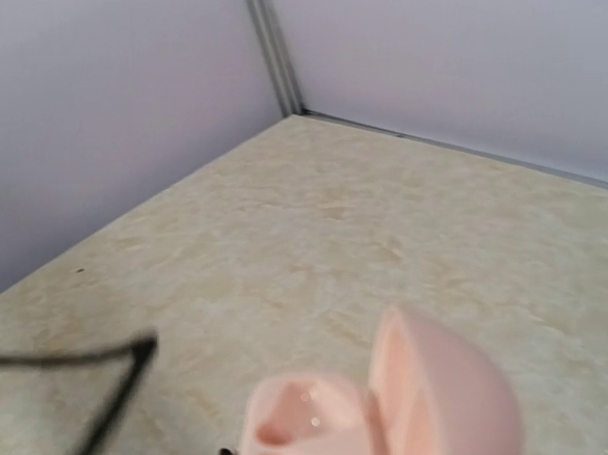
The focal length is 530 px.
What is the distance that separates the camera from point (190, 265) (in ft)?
2.173

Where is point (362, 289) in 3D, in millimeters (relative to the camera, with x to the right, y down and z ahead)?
(59, 63, 536)

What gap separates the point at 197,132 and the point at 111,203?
200mm

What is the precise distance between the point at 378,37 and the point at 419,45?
0.257 ft

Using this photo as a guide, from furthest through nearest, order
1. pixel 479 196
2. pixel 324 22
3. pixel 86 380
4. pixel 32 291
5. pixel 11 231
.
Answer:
1. pixel 324 22
2. pixel 11 231
3. pixel 32 291
4. pixel 479 196
5. pixel 86 380

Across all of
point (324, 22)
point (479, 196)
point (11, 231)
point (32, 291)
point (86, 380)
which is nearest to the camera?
point (86, 380)

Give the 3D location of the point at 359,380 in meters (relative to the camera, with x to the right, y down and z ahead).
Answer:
(0.047, 0.129, 0.437)

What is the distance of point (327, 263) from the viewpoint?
588 millimetres

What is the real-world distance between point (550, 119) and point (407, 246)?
247 mm

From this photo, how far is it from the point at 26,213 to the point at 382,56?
609mm

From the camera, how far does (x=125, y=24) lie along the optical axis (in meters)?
0.800

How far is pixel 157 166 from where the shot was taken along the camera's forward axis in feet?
2.984

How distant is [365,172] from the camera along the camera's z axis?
73.0cm

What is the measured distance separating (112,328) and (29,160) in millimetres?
346

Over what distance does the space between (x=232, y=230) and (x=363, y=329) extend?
0.912 ft

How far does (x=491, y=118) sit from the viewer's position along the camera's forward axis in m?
0.686

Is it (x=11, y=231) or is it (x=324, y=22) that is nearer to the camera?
(x=11, y=231)

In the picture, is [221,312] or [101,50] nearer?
[221,312]

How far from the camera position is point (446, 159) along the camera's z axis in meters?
0.703

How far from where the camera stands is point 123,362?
0.543 meters

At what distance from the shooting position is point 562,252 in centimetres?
49.3

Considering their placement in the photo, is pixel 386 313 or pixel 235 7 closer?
pixel 386 313

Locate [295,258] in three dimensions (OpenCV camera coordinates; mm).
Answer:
(-10, 35, 611)
